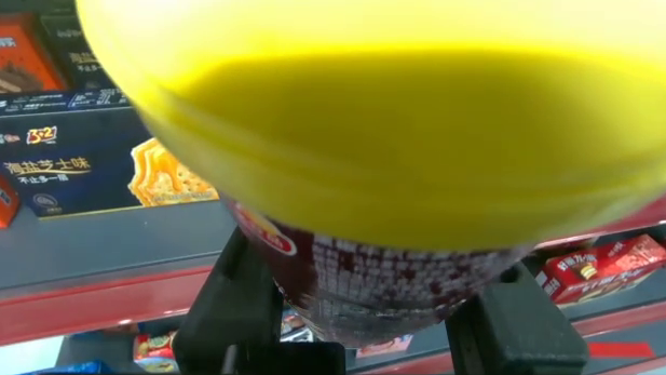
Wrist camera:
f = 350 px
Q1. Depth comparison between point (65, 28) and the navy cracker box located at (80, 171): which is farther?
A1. point (65, 28)

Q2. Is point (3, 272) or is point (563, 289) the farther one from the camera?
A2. point (563, 289)

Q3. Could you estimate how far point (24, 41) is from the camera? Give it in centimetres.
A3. 35.4 centimetres

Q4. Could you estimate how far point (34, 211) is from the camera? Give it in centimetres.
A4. 29.5 centimetres

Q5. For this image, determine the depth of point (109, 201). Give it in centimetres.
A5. 30.1 centimetres

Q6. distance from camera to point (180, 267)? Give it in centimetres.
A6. 28.0 centimetres

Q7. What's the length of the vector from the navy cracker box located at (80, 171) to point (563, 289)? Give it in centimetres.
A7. 74.6 centimetres

